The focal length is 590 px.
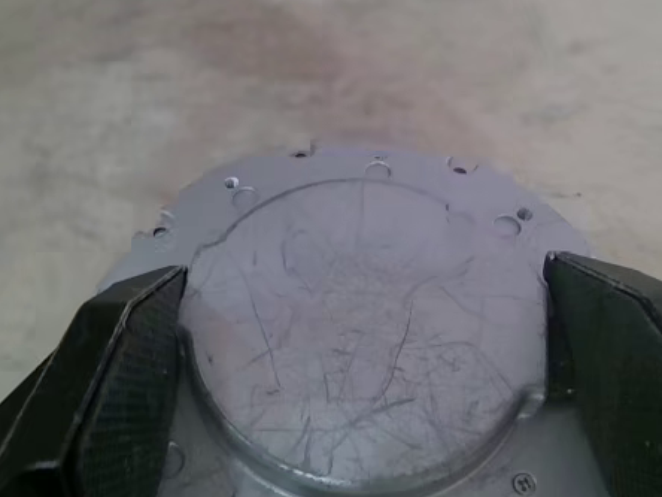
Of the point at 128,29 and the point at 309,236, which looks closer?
the point at 309,236

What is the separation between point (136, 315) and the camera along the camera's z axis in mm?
79

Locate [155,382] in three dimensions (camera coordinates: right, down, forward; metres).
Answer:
(-0.025, 0.019, 0.085)

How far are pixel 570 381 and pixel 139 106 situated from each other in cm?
15.8

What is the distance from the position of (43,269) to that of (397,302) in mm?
104

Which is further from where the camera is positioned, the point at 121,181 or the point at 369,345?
the point at 121,181

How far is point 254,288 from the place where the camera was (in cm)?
10.3

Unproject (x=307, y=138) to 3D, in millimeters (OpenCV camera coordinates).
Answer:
(-7, -33, 177)

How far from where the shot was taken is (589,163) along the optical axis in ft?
0.536

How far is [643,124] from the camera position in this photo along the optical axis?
0.559 ft

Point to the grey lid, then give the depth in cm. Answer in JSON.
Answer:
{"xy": [358, 361], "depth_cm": 9.3}

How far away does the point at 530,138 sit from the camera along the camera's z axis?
0.171 m

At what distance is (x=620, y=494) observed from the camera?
3.06 inches

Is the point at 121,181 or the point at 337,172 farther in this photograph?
the point at 121,181

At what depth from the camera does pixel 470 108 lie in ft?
0.589

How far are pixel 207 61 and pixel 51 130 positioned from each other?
0.188 ft

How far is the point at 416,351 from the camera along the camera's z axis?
9.4 centimetres
